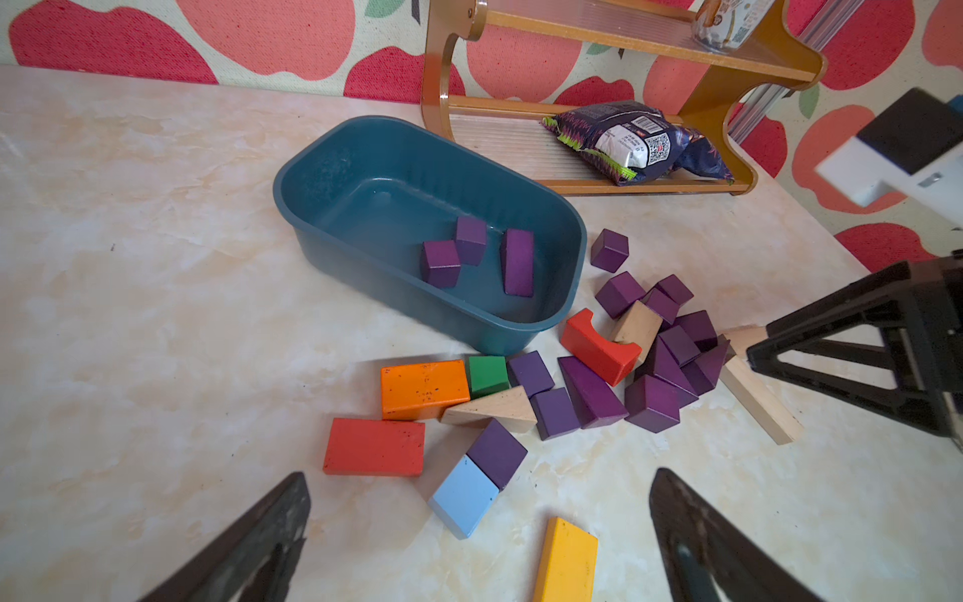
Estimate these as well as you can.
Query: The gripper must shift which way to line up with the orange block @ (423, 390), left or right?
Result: left
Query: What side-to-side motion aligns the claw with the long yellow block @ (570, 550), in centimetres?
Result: right 5.8 centimetres
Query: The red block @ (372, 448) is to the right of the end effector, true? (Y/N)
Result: N
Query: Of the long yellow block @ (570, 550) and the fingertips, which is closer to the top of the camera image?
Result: the fingertips
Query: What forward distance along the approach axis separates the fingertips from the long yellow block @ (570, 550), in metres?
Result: about 0.056 metres
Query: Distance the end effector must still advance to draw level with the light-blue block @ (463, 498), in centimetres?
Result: about 6.3 centimetres
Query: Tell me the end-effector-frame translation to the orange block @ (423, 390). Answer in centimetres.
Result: left 3.6 centimetres, down 6.8 centimetres, forward 11.3 centimetres
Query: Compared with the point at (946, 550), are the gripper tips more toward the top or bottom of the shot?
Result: top
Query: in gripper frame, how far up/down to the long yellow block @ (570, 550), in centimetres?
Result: down 13.7 centimetres
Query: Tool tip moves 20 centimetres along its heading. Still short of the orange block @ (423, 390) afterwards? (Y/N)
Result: N
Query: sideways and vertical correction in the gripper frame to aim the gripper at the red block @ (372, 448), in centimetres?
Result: left 6.5 centimetres, down 8.9 centimetres
